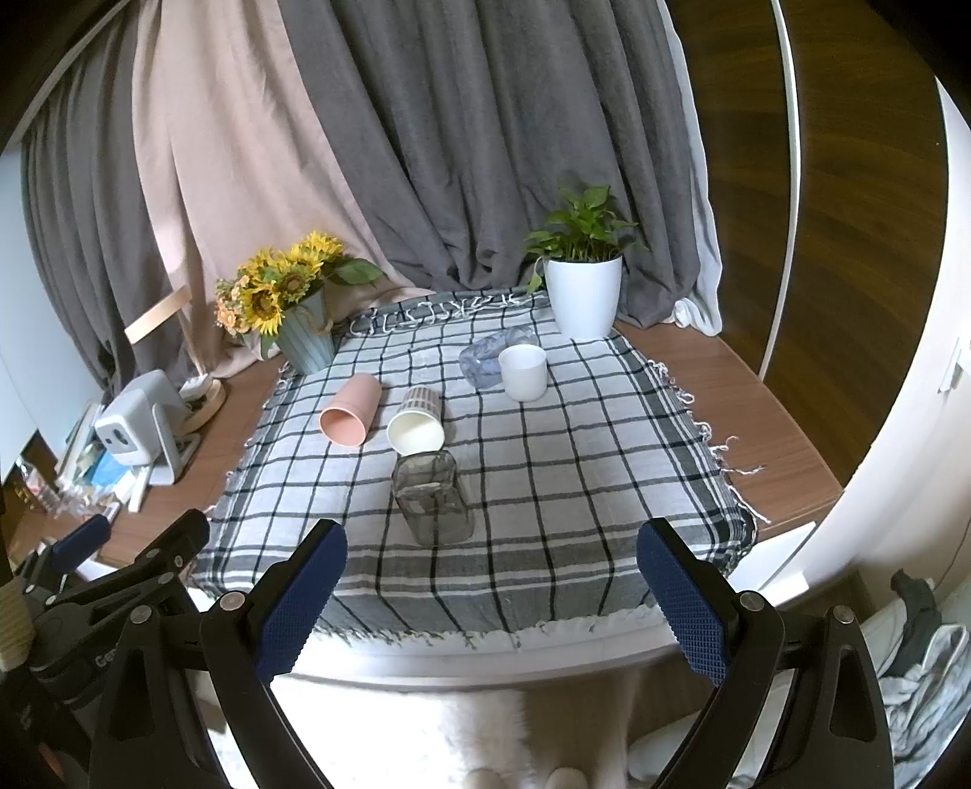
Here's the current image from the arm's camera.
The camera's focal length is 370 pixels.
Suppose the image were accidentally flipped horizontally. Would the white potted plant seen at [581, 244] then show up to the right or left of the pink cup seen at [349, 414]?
left

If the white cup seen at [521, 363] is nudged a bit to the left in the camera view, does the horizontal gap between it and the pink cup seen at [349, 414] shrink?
yes

